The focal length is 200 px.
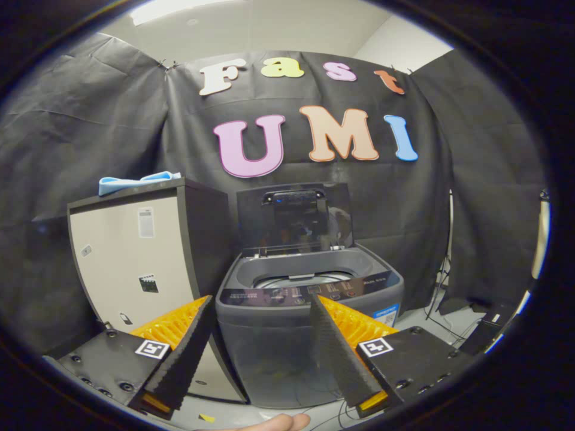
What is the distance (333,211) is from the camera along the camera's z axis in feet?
1.886

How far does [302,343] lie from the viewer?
0.271 m

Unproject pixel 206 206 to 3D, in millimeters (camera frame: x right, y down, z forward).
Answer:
(-162, -21, 373)

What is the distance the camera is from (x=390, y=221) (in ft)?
2.579

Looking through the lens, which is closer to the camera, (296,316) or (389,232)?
(296,316)

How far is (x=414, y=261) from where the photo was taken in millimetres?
809

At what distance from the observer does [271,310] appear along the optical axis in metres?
0.268

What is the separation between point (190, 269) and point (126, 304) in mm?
225

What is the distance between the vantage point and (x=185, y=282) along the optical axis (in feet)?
0.902

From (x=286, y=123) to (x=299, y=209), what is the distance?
0.452 m

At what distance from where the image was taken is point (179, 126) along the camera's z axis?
2.350 feet

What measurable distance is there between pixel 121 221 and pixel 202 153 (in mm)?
587

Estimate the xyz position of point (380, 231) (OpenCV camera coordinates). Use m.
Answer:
(0.404, 0.077, 0.785)

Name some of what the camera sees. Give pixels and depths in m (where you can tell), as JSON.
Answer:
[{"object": "blue clothes", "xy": [136, 181]}, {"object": "washing machine", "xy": [307, 324]}, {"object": "cabinet", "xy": [142, 257], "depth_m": 0.269}]

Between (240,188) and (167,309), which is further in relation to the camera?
(240,188)

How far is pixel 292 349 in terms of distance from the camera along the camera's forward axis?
0.894ft

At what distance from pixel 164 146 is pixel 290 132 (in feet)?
1.819

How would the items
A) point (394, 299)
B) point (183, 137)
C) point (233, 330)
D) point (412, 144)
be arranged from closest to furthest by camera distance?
point (233, 330), point (394, 299), point (183, 137), point (412, 144)
